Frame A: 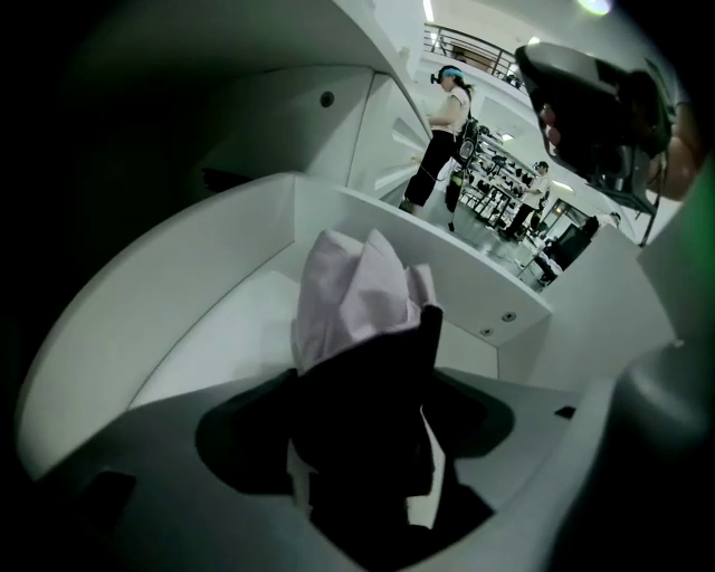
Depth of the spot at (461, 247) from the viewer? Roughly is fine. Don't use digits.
Sixteen centimetres.
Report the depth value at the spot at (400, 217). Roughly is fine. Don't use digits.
Sixteen centimetres.
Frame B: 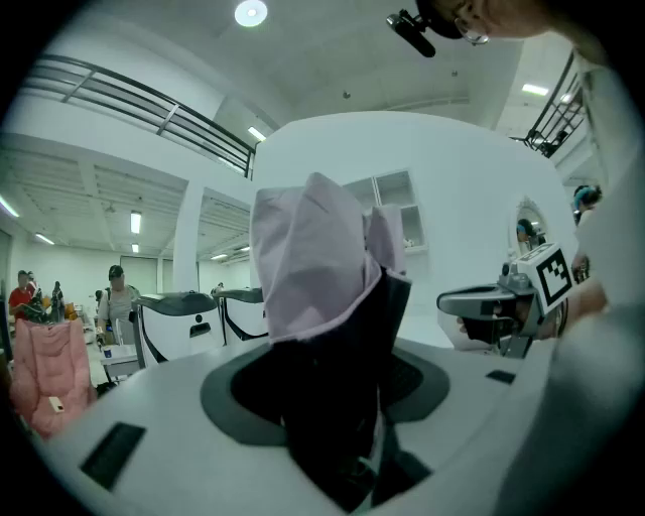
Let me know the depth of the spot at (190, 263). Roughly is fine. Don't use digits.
One hundred thirty-three centimetres.
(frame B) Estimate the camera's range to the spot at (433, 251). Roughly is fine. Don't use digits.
Ninety centimetres.
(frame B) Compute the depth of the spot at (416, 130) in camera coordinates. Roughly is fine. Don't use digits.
One hundred five centimetres.
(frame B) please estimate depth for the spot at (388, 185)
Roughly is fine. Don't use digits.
One hundred fourteen centimetres.
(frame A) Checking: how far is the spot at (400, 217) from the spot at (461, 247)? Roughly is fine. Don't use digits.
Seven centimetres.
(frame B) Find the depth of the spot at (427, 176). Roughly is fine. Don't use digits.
Ninety-seven centimetres.
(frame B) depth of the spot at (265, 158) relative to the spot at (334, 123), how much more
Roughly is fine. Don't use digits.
Fifty-nine centimetres.
